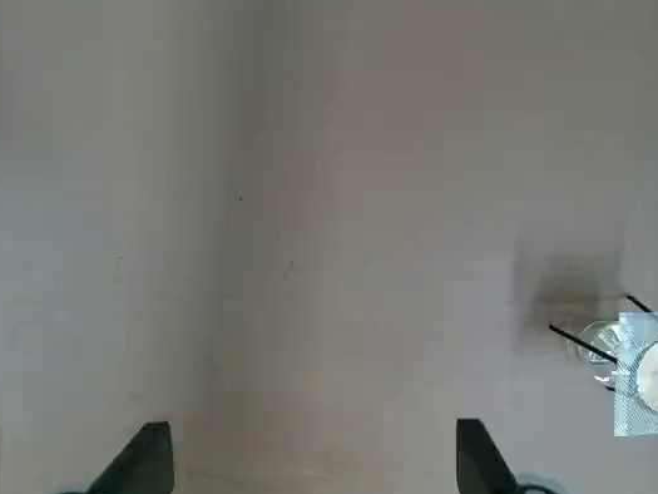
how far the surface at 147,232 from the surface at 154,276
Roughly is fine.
5 cm
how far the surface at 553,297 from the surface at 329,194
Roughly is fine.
30 cm
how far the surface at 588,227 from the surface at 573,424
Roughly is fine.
25 cm
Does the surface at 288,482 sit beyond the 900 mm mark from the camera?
No.
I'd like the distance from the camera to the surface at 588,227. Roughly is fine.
It's roughly 57 cm from the lens.
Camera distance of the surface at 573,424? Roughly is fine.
Close to 60 cm.
